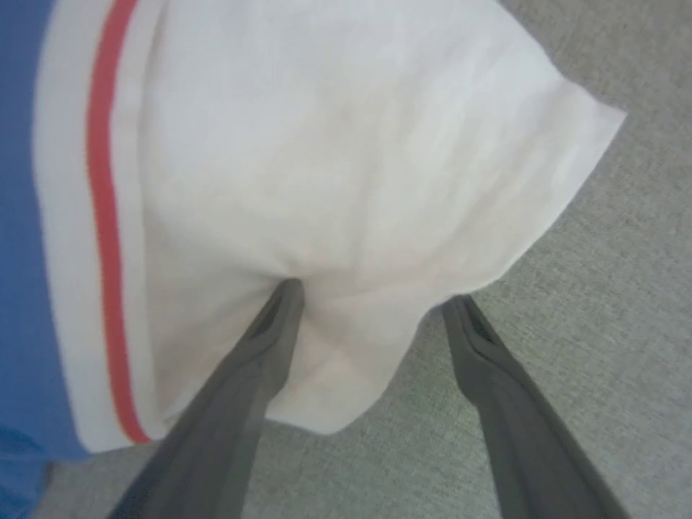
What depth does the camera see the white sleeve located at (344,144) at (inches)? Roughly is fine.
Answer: 4 in
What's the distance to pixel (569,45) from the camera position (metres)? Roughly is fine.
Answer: 0.09 m
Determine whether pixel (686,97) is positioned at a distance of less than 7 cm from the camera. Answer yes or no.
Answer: no
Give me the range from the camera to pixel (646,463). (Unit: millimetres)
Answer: 109 mm
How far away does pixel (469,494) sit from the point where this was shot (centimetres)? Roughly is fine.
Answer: 10 cm
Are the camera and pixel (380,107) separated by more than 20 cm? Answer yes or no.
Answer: no
